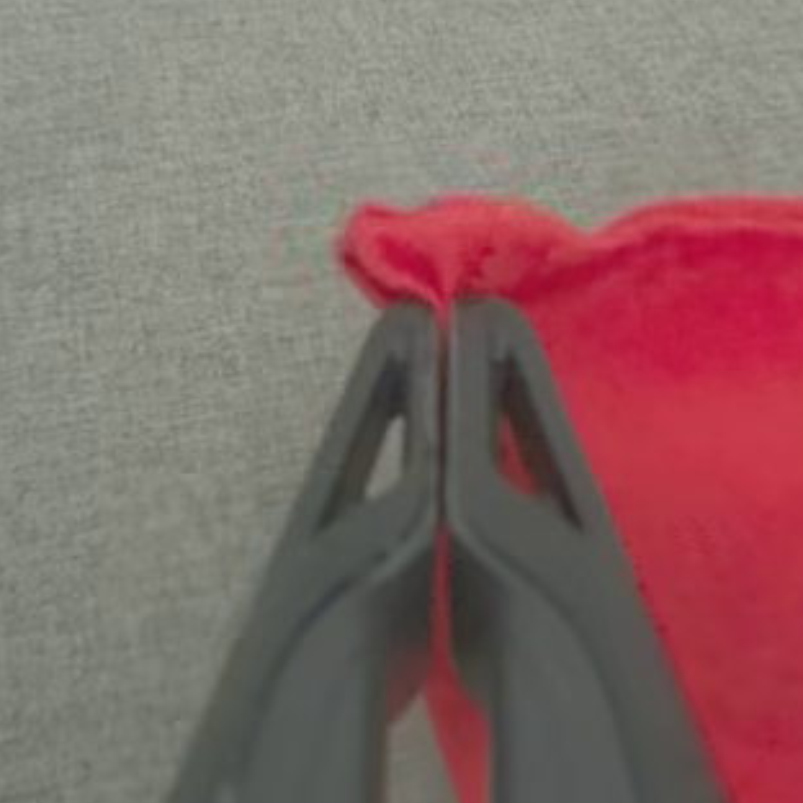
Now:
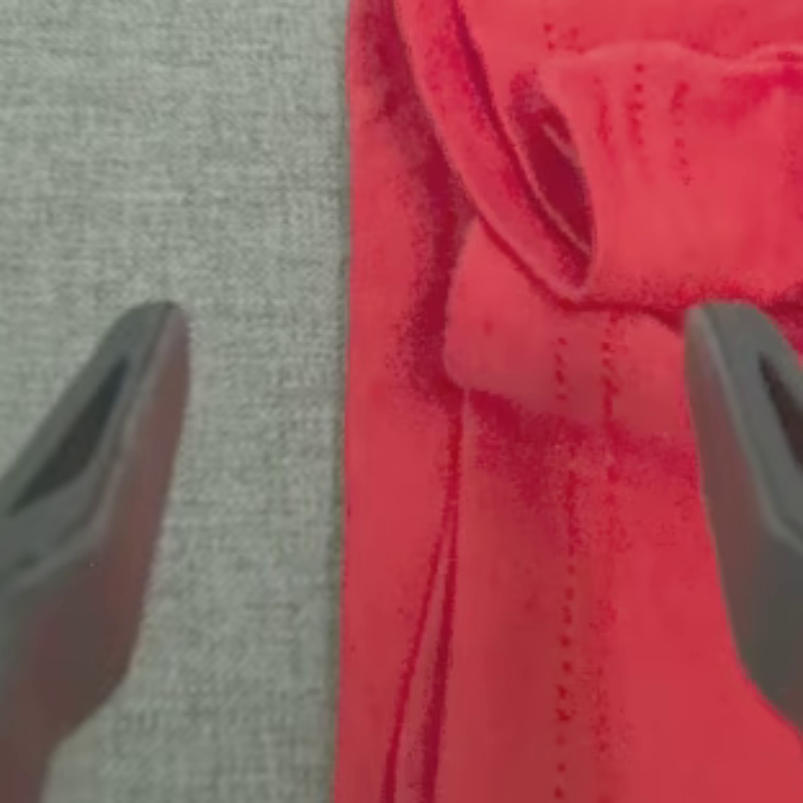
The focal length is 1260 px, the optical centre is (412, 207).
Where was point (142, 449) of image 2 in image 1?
moved
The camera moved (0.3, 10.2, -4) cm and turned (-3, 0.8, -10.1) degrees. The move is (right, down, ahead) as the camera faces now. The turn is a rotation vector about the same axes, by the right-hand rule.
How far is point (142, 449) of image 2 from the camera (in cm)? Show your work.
Match in image 1: it moved, so can't triangulate
Depth by eye ≈ 8.9 cm
